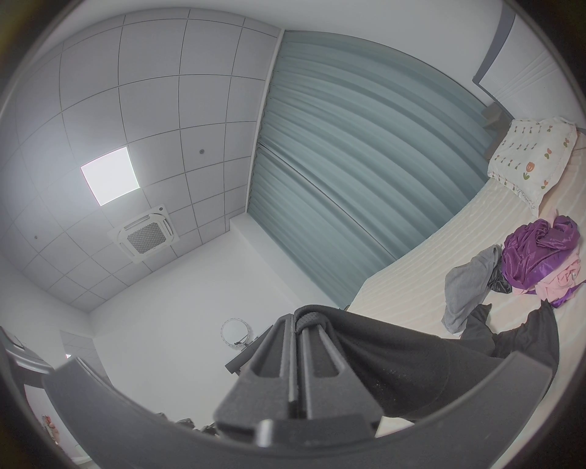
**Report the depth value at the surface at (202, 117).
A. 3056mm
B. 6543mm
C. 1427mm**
C. 1427mm

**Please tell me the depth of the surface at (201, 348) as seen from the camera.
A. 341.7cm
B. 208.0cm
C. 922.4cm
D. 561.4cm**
B. 208.0cm

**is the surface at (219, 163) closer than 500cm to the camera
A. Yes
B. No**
A. Yes

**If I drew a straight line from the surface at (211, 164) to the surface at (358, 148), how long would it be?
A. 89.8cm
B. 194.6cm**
B. 194.6cm

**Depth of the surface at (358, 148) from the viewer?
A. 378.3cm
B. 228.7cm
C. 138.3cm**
C. 138.3cm

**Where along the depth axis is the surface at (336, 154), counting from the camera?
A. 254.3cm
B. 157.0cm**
B. 157.0cm

